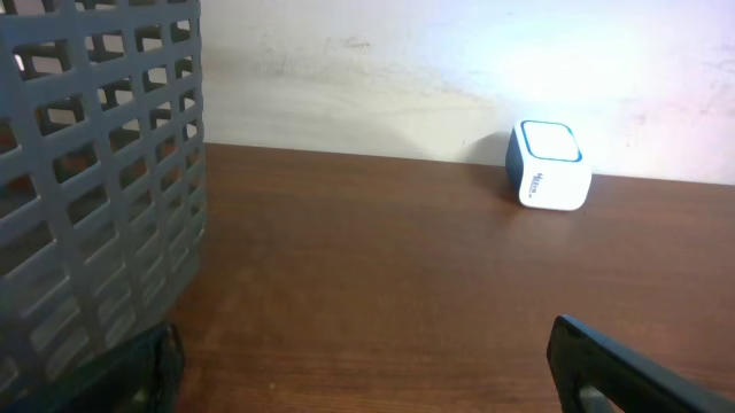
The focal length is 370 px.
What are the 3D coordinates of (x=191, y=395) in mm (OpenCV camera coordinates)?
(-123, 130, 255)

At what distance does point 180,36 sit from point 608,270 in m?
0.46

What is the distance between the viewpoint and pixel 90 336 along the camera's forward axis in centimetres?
20.6

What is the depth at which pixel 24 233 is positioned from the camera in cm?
15.4

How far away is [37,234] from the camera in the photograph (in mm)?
171

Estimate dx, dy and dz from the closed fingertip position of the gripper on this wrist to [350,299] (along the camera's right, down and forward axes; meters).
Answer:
(-0.016, 0.051, 0.248)

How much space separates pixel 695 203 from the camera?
55.9cm

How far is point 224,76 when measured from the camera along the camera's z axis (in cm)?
58.6

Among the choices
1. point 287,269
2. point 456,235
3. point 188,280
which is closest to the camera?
point 188,280

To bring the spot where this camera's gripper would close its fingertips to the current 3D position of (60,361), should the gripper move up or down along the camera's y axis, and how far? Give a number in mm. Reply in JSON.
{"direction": "down", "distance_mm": 45}

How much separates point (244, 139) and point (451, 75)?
1.174ft

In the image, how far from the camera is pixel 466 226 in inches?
18.21

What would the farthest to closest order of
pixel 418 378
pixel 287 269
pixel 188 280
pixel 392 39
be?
1. pixel 392 39
2. pixel 287 269
3. pixel 188 280
4. pixel 418 378

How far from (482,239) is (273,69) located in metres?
0.40

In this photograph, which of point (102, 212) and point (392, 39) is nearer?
point (102, 212)

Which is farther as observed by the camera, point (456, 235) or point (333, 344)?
point (456, 235)

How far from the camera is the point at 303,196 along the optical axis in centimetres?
50.0

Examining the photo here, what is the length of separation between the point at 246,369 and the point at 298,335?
1.85 inches

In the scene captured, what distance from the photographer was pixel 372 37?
54.8cm

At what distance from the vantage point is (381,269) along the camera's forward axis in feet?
1.26

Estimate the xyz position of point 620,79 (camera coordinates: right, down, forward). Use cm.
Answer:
(38.1, -19.4, 55.9)

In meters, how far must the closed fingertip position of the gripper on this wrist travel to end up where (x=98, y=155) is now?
0.18

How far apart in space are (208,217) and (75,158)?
0.25 metres

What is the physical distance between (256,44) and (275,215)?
0.926ft

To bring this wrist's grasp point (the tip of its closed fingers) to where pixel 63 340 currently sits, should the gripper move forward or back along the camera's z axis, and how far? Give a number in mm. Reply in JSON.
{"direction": "forward", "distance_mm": 92}

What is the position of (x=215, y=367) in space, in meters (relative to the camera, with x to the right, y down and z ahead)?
(-0.114, 0.119, 0.274)

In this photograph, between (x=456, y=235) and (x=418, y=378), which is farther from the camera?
(x=456, y=235)
